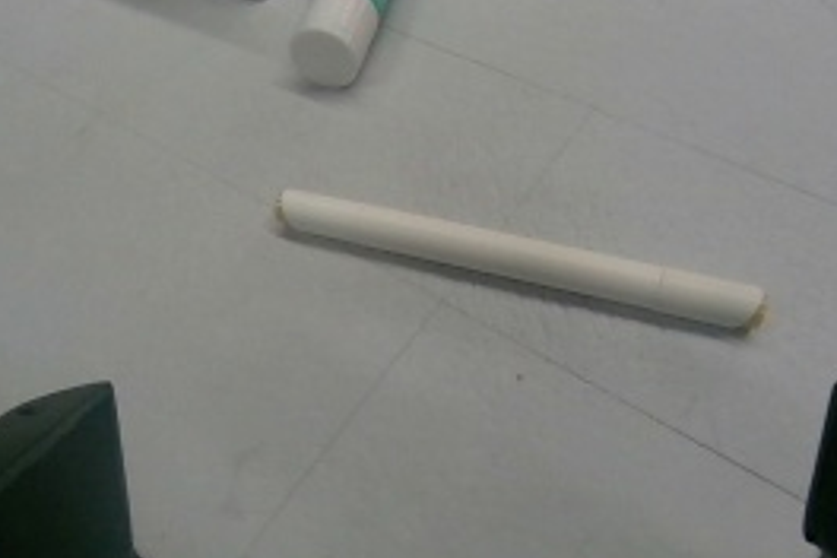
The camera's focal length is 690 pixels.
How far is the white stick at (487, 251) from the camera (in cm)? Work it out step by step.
True size ≈ 14.5 cm
Edge pixels: (281, 207), (761, 311)
Size in the image = √((761 − 281)² + (311 − 207)²) = 491 px
Depth = focal length × true size ÷ size in the image = 690 × 14.5 ÷ 491 = 20.4 cm
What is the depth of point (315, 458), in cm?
19.3
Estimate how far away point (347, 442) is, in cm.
19.4
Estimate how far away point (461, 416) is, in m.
0.193
